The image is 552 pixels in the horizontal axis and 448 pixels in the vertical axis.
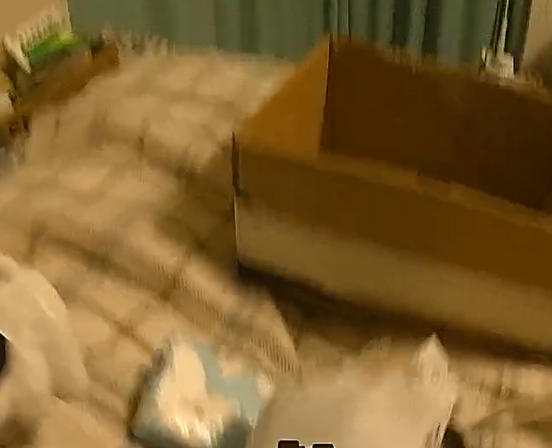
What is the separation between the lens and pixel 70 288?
27.5 centimetres

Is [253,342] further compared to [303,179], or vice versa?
[253,342]

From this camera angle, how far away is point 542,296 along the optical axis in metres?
0.26

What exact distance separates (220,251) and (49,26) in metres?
0.49

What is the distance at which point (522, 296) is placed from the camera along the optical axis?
263 mm

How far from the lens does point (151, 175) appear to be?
383 mm

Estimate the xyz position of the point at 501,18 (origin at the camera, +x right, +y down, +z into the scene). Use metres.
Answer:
(0.972, -0.962, 2.049)

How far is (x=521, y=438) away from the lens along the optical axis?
226 mm

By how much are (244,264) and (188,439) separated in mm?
147

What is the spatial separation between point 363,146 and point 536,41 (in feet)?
6.65

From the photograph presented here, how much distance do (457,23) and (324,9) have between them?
23.97 inches

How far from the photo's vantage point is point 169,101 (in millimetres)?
440

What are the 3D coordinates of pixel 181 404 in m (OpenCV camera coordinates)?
(-0.040, 0.073, 0.203)

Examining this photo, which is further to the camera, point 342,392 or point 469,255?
point 469,255

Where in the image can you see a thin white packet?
[368, 421]

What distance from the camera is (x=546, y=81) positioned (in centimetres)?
201.6

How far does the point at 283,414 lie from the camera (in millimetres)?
160

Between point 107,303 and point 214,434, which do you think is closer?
point 214,434
